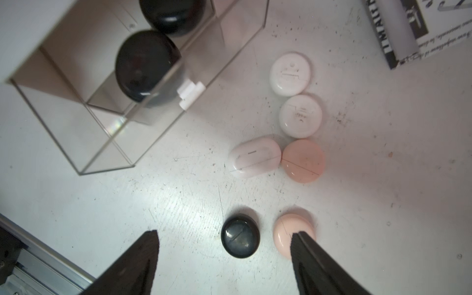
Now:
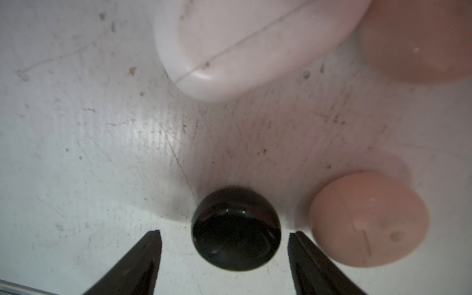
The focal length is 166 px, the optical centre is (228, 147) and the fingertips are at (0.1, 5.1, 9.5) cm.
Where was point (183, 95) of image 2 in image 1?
[229, 175]
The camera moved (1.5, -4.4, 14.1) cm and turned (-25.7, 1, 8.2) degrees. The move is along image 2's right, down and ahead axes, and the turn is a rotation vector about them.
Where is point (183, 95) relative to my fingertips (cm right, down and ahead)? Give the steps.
Same point in image 1: (229, 175)
Lens distortion: small
Without the rotation = (229, 175) rotated by (25.7, -1, -8.2) degrees = (225, 99)
Shift in x = 225 - 183 = 42 px
Pixels from centre = 225 - 228 = -3 px
Depth = (focal length * move right - pixels from centre * move ahead) / shift = (166 * 1.5 - (-3) * 14.1) / 42 = (249 - (-42.3)) / 42 = 291.3 / 42 = 6.9 cm
Right of the camera ~ -1.9 cm
Down from the camera ~ -2.0 cm
Offset = (right, down, depth) - fingertips = (-1.9, -2.0, 6.9) - (0.1, 5.1, 9.5) = (-2.0, -7.1, -2.6) cm
Between the fingers? no
